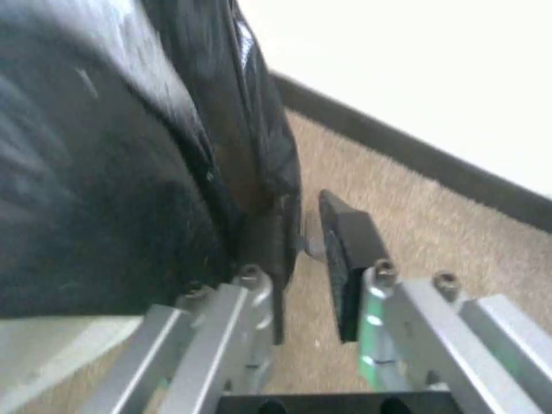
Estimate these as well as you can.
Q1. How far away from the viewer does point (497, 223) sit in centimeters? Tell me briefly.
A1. Close to 52.2 cm.

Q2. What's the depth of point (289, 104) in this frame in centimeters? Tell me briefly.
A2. Close to 57.4 cm.

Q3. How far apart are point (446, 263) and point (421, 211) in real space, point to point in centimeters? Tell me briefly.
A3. The distance is about 8.2 cm.

